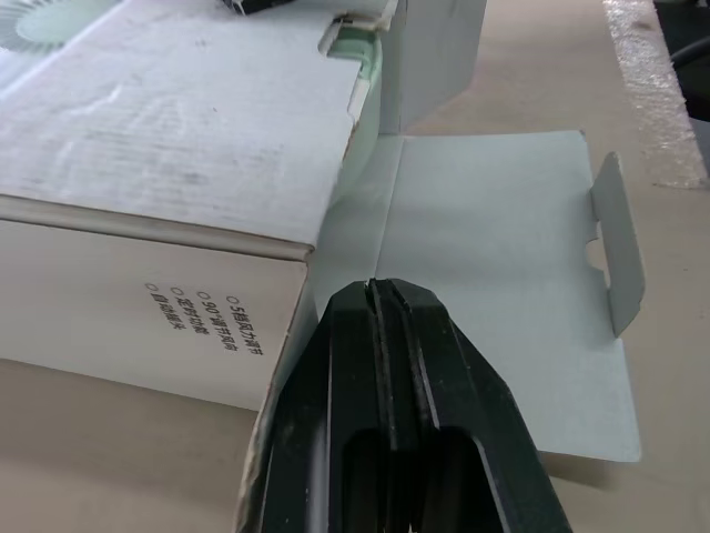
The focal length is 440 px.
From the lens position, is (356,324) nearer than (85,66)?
Yes

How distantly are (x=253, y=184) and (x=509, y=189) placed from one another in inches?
5.36

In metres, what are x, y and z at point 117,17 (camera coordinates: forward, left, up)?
(0.123, 0.068, 0.071)

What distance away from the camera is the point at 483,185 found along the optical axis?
187 mm

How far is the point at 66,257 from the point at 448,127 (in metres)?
0.179

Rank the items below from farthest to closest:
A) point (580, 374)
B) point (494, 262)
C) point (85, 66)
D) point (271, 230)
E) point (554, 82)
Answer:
point (554, 82) → point (494, 262) → point (580, 374) → point (85, 66) → point (271, 230)

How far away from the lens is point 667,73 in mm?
247

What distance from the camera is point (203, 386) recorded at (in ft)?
0.392

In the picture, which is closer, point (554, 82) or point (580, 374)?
point (580, 374)

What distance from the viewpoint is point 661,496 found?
0.113 meters

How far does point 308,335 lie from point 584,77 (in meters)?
0.245

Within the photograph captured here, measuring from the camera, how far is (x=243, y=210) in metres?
0.074

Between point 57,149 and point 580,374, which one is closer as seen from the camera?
point 57,149

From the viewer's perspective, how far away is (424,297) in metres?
0.080

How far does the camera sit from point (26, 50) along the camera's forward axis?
0.112m

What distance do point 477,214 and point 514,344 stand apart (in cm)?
5.9

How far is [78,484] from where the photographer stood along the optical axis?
118mm

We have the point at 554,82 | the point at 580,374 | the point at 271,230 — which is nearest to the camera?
the point at 271,230

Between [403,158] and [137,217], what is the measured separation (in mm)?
145

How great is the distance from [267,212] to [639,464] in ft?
0.393

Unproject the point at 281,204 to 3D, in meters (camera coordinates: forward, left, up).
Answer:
(0.074, 0.013, 0.010)

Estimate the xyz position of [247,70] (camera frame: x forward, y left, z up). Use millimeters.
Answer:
(104, 26, 47)

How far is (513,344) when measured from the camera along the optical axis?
5.44 inches
